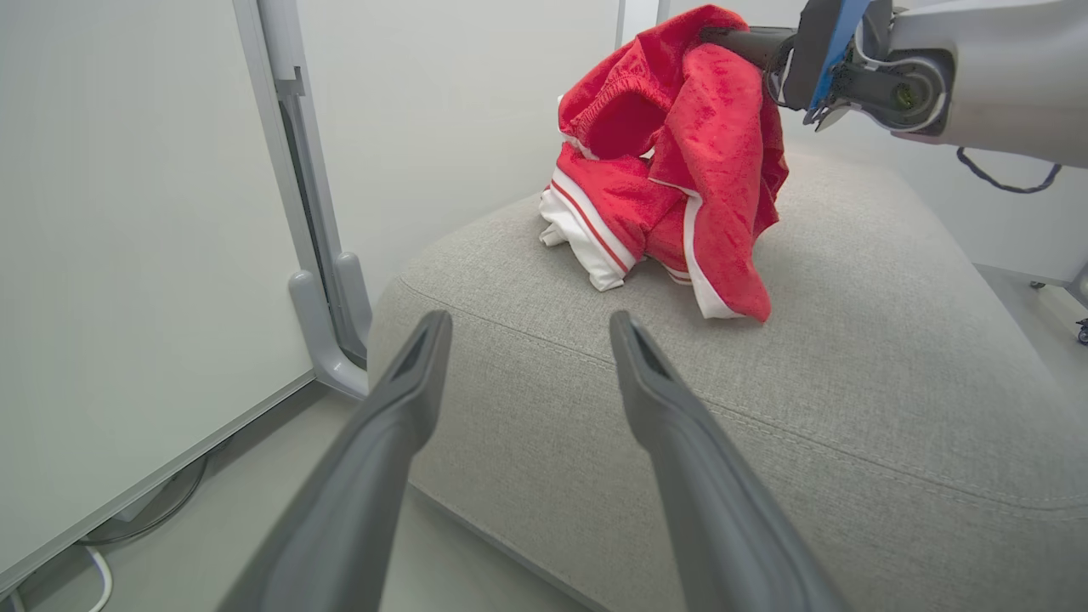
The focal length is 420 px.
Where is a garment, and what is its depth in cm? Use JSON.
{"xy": [636, 206], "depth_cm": 30.3}
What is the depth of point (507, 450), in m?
0.324
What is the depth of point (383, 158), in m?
0.666
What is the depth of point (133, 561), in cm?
45.9
